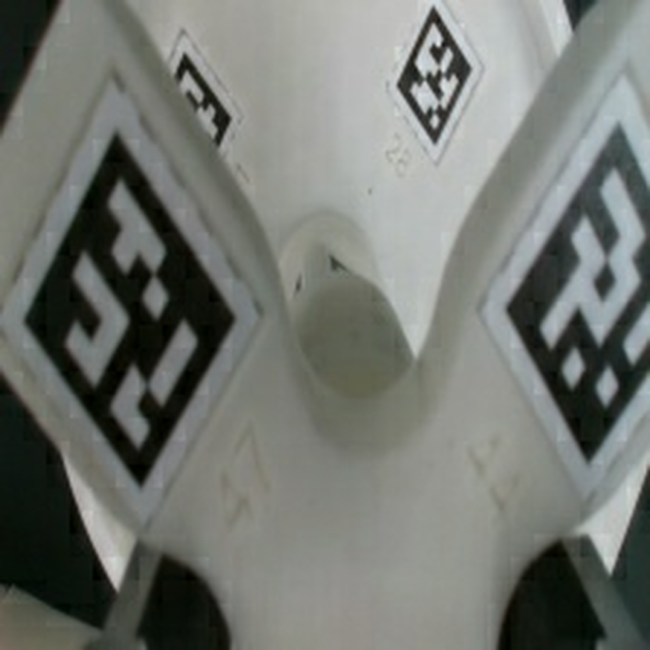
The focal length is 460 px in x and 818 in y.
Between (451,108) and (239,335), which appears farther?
(451,108)

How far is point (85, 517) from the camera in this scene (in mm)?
178

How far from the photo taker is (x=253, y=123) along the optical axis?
0.169m

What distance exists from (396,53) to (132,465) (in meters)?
0.135

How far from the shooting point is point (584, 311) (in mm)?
61

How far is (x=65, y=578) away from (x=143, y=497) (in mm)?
161

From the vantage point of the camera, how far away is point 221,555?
0.224ft

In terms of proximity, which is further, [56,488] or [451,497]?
[56,488]

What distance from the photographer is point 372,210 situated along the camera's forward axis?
0.586 feet

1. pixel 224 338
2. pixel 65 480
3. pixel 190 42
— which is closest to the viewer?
pixel 224 338

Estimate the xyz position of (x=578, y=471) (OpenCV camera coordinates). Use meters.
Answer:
(0.036, 0.012, 0.067)

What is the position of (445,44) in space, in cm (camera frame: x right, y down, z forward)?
(4.3, -5.7, 17.0)

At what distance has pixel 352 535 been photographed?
0.227ft

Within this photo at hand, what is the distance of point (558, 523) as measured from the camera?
0.069 m

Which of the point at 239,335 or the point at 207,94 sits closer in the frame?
the point at 239,335

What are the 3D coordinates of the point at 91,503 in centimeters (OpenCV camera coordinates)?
(-9.3, 4.0, 17.9)

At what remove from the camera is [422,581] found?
7.1 cm

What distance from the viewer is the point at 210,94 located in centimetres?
16.6

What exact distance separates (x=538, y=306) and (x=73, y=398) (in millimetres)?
62

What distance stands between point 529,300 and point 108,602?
7.65 inches

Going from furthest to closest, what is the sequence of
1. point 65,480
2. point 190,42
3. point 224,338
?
1. point 65,480
2. point 190,42
3. point 224,338

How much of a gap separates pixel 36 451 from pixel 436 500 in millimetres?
177
